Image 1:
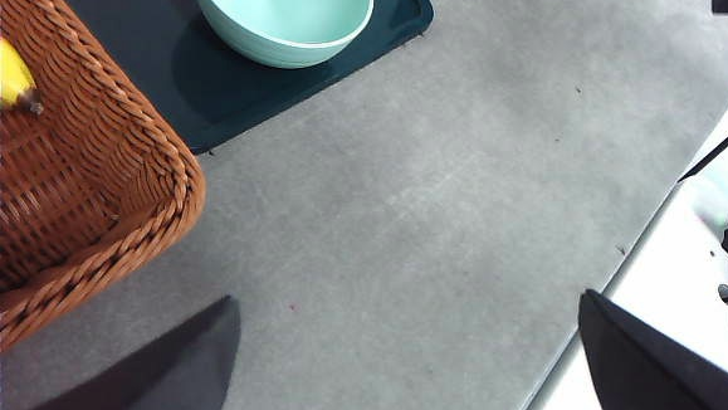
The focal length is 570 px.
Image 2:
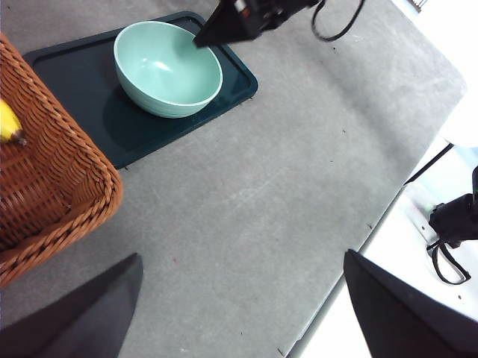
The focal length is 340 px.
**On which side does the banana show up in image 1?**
left

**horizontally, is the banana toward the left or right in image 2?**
left

